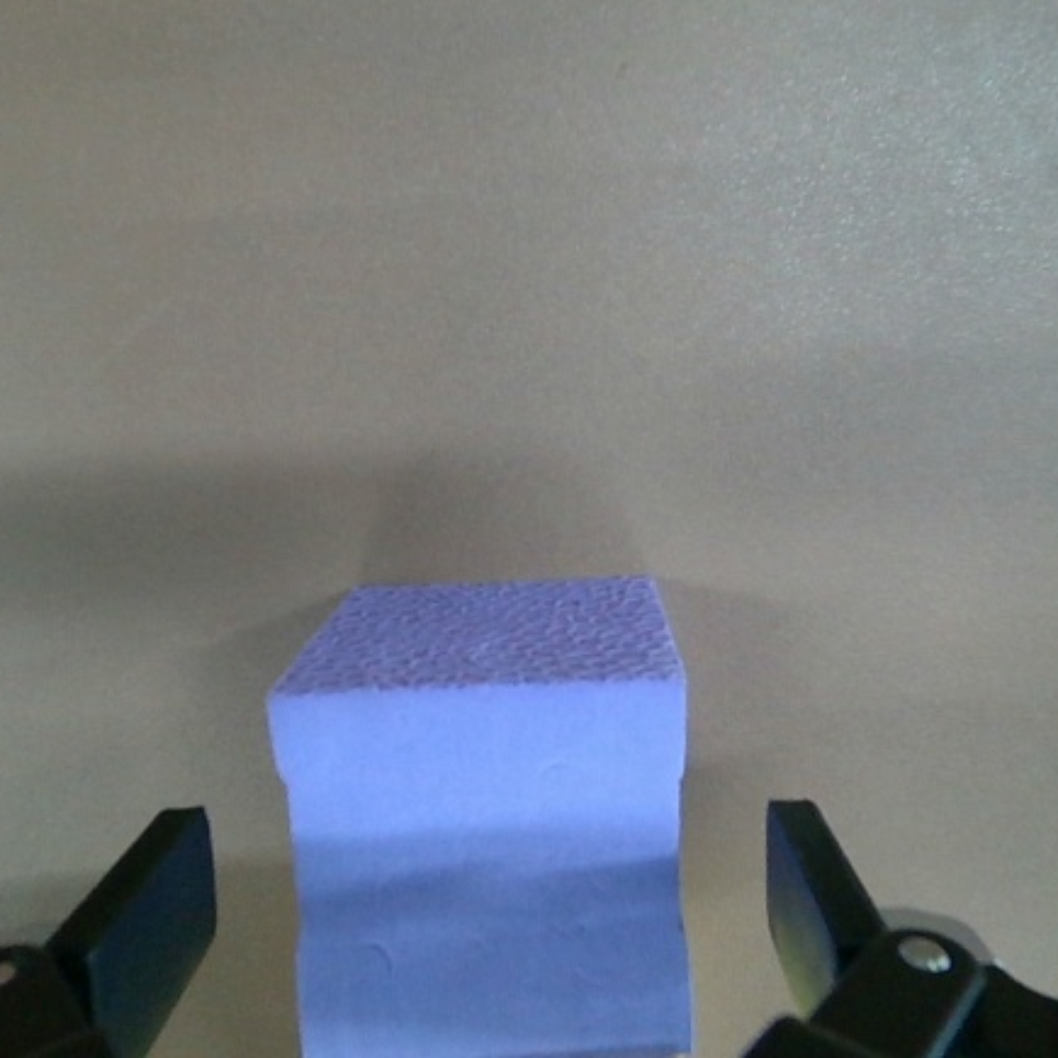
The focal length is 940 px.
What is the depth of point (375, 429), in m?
0.187
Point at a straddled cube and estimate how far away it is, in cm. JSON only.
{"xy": [482, 815], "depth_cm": 13.2}
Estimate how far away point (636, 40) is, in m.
0.177
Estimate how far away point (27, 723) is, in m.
0.197
